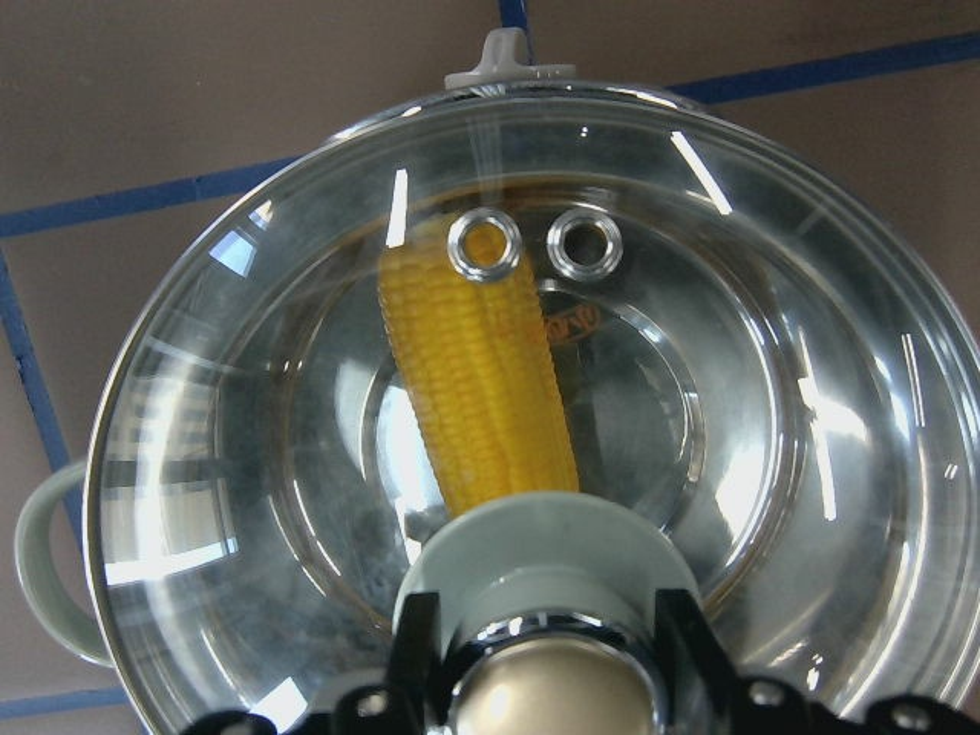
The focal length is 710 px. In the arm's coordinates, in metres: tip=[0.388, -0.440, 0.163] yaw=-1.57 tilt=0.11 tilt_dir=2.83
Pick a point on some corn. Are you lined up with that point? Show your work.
Corn: pixel (467, 340)
Going straight down, the gripper lands at: (547, 628)
Error right in the picture: about -0.021 m
Error up in the picture: about 0.056 m
Picture right, in the arm's axes = (cos(yaw), sin(yaw)) = (cos(-1.57), sin(-1.57)) = (0.001, -1.000)
Picture up, in the arm's axes = (-sin(yaw), cos(yaw)) = (1.000, 0.001)
Move = error right * picture right + error up * picture up = -0.021 * (0.001, -1.000) + 0.056 * (1.000, 0.001) = (0.056, 0.021) m
Target = tip + move = (0.388, -0.440) + (0.056, 0.021) = (0.444, -0.419) m
Length of the move = sqrt(0.056^2 + 0.021^2) = 0.060 m
Lined up (within 0.02 m)? 0.060 >= 0.02, so no
